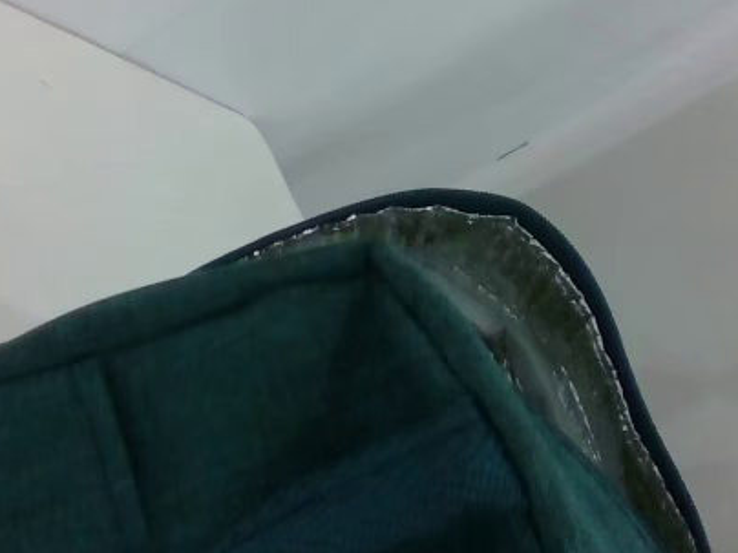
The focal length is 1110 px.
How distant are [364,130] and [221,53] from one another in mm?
276

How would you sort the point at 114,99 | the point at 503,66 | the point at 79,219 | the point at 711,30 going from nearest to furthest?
the point at 79,219 → the point at 114,99 → the point at 503,66 → the point at 711,30

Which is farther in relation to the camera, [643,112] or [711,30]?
[643,112]

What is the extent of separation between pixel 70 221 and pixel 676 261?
110.5cm

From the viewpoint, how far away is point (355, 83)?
863 millimetres

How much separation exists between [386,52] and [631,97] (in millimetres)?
528

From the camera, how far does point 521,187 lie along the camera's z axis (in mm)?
1456

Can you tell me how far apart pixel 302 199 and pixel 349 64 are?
27.3 centimetres

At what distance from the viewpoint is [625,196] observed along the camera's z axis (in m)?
1.455

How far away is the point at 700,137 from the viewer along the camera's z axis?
4.655ft

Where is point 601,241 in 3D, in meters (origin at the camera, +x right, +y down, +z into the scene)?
(0.304, -0.045, 1.477)

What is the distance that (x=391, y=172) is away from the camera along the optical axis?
44.30 inches

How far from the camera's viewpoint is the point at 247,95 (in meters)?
0.795

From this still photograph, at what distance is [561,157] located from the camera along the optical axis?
141.1cm

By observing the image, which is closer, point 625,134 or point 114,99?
point 114,99

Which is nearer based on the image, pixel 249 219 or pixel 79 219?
pixel 79 219

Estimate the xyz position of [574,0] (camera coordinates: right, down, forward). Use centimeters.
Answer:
(16.1, -21.6, 90.3)

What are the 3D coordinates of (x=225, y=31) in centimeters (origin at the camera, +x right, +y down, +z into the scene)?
(-8.8, -14.9, 68.7)

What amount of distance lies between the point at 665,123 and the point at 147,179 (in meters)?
0.956

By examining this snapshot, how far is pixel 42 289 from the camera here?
453 mm

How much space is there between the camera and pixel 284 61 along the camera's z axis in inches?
30.27

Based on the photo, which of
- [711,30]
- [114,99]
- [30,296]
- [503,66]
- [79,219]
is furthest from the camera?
[711,30]

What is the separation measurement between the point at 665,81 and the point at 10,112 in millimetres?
922
